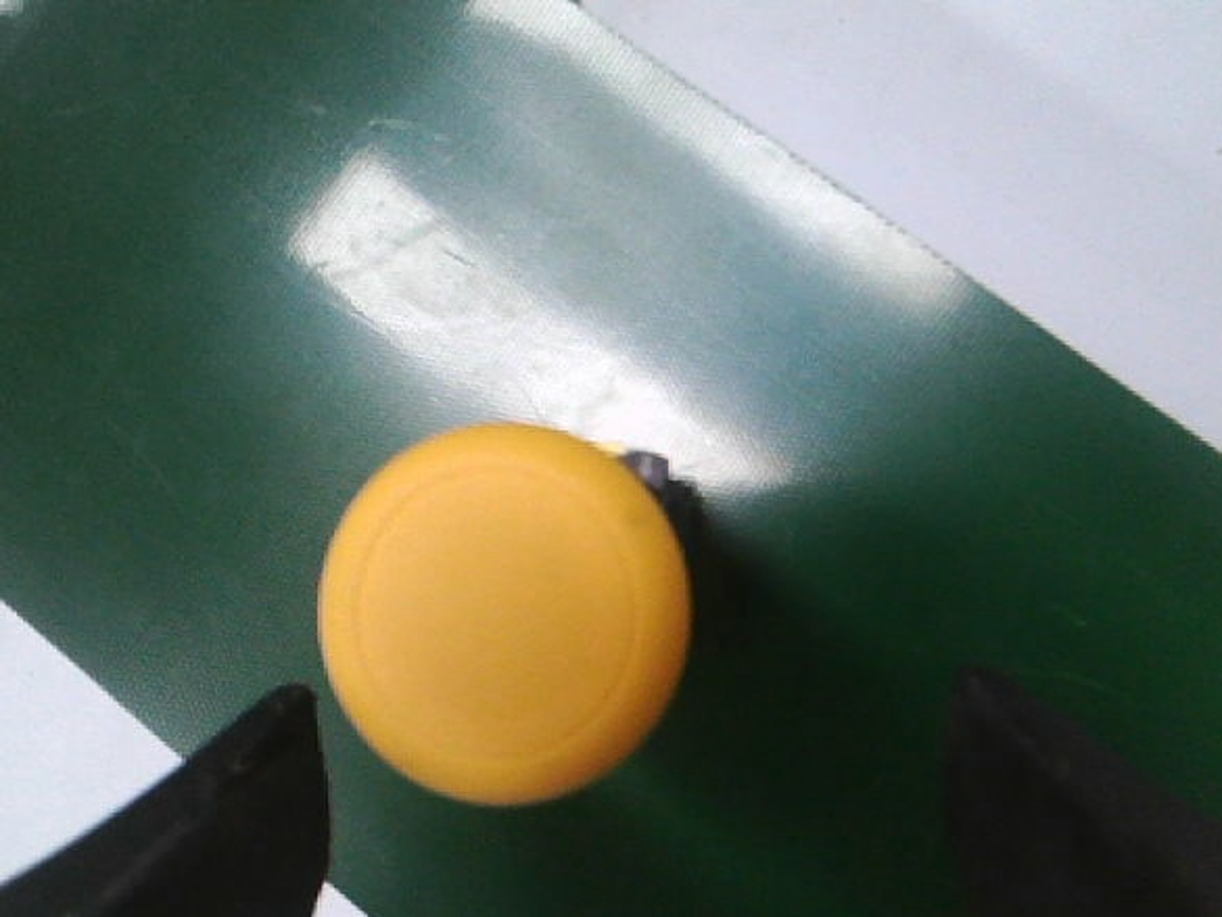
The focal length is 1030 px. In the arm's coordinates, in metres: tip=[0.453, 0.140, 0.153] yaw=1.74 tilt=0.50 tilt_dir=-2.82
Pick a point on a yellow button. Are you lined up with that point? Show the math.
Yellow button: pixel (506, 610)
Going straight down, the gripper lands at: (654, 759)
Error right in the image ~ -0.013 m
Error up in the image ~ 0.016 m
Image right, in the arm's axes = (cos(yaw), sin(yaw)) = (cos(1.74), sin(1.74)) = (-0.168, 0.986)
Image up, in the arm's axes = (-sin(yaw), cos(yaw)) = (-0.986, -0.168)
Move = error right * image right + error up * image up = -0.013 * (-0.168, 0.986) + 0.016 * (-0.986, -0.168) = (-0.014, -0.016) m
Target = tip + move = (0.453, 0.140) + (-0.014, -0.016) = (0.439, 0.124) m
Distance to move = sqrt((-0.014)**2 + (-0.016)**2) = 0.021 m
Lined up (within 0.02 m)? 0.021 >= 0.02, so no
